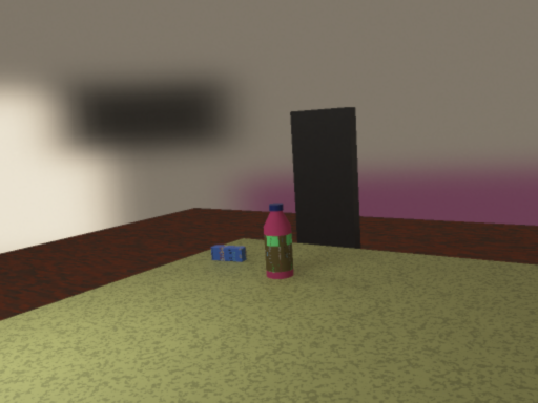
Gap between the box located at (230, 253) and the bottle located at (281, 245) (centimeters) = 13 centimeters
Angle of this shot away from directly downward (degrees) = 82 degrees
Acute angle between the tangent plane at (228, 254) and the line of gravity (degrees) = 0 degrees
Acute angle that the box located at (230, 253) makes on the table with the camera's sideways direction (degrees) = 26 degrees
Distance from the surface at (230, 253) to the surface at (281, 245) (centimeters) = 21 centimeters
